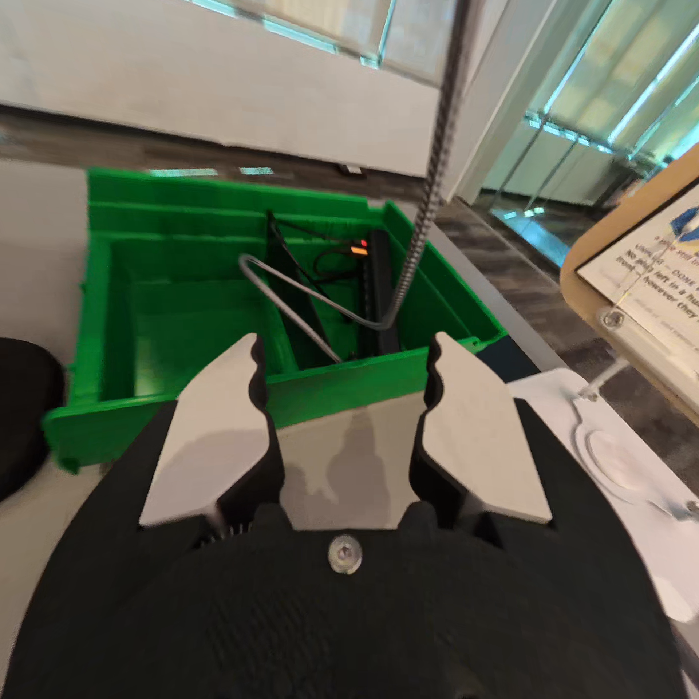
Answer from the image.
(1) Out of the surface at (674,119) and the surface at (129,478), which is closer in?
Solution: The surface at (129,478).
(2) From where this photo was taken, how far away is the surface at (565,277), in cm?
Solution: 26cm.
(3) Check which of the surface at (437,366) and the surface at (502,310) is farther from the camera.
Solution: The surface at (502,310).
